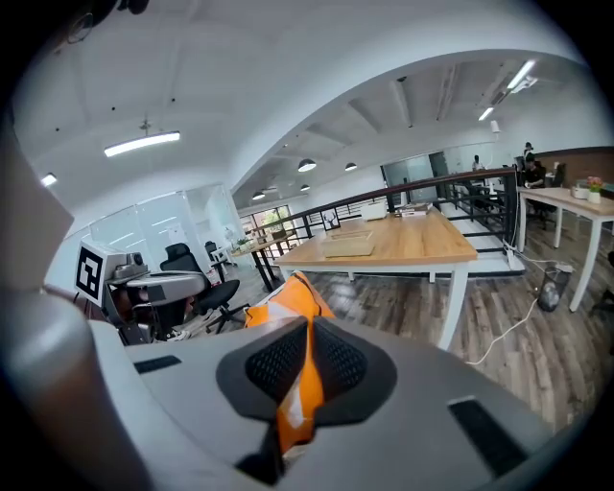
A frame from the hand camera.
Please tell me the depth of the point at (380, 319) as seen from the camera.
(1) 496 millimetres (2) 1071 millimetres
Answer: (2)
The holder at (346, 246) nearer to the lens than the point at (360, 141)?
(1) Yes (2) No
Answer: (1)
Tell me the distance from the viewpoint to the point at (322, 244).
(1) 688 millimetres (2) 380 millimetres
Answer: (1)
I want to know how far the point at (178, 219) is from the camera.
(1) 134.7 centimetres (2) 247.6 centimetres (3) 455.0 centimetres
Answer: (2)
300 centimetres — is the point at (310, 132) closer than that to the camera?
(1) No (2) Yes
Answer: (1)
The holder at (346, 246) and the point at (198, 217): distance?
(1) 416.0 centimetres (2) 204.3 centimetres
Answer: (1)
